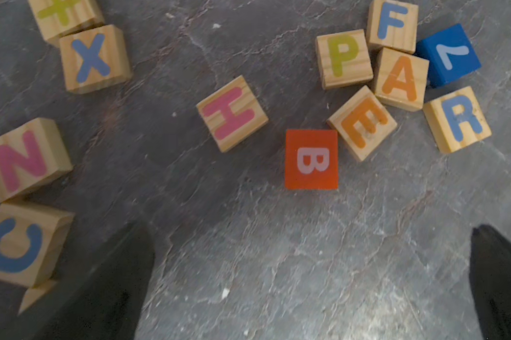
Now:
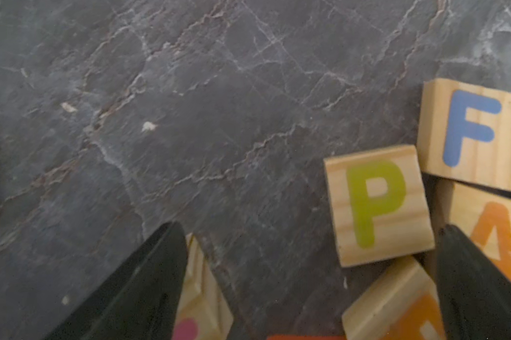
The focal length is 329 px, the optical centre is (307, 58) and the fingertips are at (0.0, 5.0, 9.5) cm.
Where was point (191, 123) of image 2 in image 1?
[240, 24]
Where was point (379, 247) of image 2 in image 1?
[345, 76]
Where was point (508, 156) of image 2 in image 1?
[410, 34]
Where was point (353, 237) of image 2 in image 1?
[331, 71]
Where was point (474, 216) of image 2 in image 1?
[393, 62]
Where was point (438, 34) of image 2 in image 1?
out of view
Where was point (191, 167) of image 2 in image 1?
[241, 47]
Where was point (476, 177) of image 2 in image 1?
[394, 44]
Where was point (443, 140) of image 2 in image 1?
[377, 26]
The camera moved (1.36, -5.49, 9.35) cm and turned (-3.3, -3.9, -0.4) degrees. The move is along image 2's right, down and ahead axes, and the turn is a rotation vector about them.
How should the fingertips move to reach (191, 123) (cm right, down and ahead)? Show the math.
Match in image 1: (240, 24)
Lens distortion: small
Corrected for the turn = (240, 24) rotated by (3.3, 3.9, 0.4) degrees = (263, 5)
Parallax in y = 5 − 123 = -118 px
Pixels from centre = 5 − 58 = -53 px
Depth = (focal length × move down − pixels from centre × move ahead) ÷ parallax = (329 × (-5.49) − (-53) × 9.35) ÷ (-118) = (-1806.21 − (-495.55)) ÷ (-118) = -1310.66 ÷ (-118) = 11.1 cm
Right of the camera = (x − centre x) × depth ÷ focal length = (191 − 307) × 11.1 ÷ 329 = -3.9 cm
Down from the camera = (y − centre y) × depth ÷ focal length = (123 − 58) × 11.1 ÷ 329 = 2.2 cm
From the fingertips = (right, down, depth) − fingertips = (-3.9, 2.2, 11.1) − (0.0, 5.0, 9.5) = (-3.9, -2.8, 1.6) cm
Would the fingertips close on that exact spot? no
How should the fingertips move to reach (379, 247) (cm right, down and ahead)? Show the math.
Match in image 1: (345, 76)
Lens distortion: small
Corrected for the turn = (345, 76) rotated by (3.3, 3.9, 0.4) degrees = (368, 57)
Parallax in y = 57 − 247 = -190 px
Pixels from centre = 57 − 58 = -1 px
Depth = (focal length × move down − pixels from centre × move ahead) ÷ parallax = (329 × (-5.49) − (-1) × 9.35) ÷ (-190) = (-1806.21 − (-9.35)) ÷ (-190) = -1796.86 ÷ (-190) = 9.5 cm
Right of the camera ≈ 2.1 cm
Down from the camera ≈ 5.1 cm
From the fingertips = (right, down, depth) − fingertips = (2.1, 5.1, 9.5) − (0.0, 5.0, 9.5) = (2.1, 0.1, 0.0) cm
Would the fingertips close on that exact spot? maybe
